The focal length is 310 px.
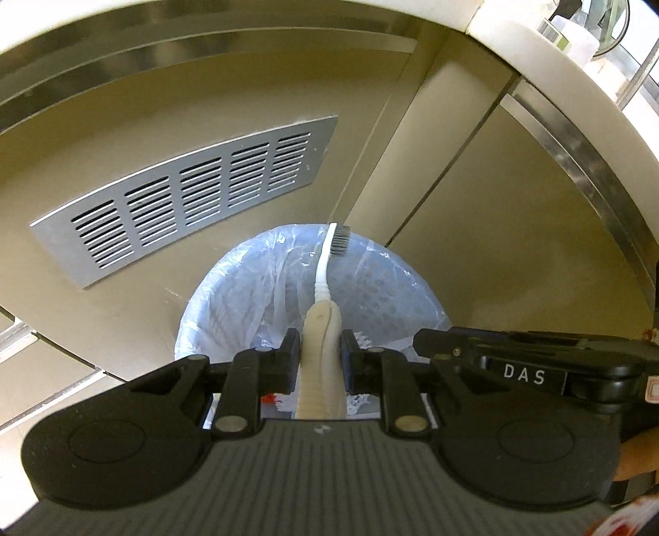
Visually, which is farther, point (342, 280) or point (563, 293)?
point (342, 280)

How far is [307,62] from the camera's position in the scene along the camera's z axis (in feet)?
0.513

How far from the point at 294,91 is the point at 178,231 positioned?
0.131 m

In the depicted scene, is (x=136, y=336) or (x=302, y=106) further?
(x=136, y=336)

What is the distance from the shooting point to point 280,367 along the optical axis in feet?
0.329

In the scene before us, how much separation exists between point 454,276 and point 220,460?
13.02 inches

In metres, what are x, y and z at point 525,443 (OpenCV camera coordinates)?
(0.043, 0.038, 0.045)

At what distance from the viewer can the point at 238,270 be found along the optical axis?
260 mm

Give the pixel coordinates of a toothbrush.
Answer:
[321, 288]

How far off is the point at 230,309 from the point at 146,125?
0.190 m

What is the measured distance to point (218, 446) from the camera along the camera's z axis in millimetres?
51

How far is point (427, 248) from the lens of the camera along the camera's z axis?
0.346 meters

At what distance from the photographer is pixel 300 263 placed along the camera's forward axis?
0.303m

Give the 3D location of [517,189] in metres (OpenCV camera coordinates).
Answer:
(0.174, -0.064, 0.227)

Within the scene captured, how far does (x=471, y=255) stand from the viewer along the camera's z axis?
0.980 ft

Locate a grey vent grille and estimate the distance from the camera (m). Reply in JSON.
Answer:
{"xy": [185, 198], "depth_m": 0.192}

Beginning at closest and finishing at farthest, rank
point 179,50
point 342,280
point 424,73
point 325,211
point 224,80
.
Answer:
point 179,50, point 224,80, point 424,73, point 342,280, point 325,211

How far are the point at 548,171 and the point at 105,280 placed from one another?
1.198 feet

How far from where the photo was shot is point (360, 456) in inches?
1.98

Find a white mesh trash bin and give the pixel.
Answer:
[246,288]
